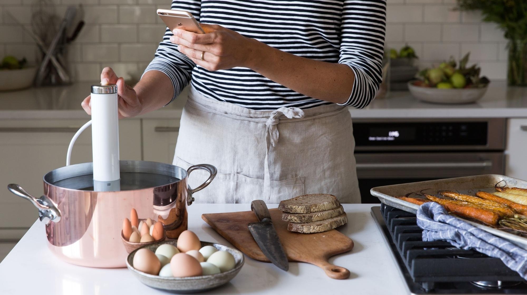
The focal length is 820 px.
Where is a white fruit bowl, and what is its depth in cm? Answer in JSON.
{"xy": [446, 94], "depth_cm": 337.2}
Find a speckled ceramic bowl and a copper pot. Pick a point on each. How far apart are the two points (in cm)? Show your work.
Speckled ceramic bowl: pixel (187, 281), depth ≈ 140.0 cm
Copper pot: pixel (106, 211), depth ≈ 149.0 cm
Difference across the image ≈ 19.3 cm
Depth difference = 149.0 - 140.0 = 9.0 cm
Distance = √(difference across the image² + depth difference²) = √(19.3² + 9.0²) = 21.3 cm
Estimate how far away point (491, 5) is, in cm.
391.2
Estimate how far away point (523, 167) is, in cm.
335.1
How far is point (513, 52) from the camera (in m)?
3.965
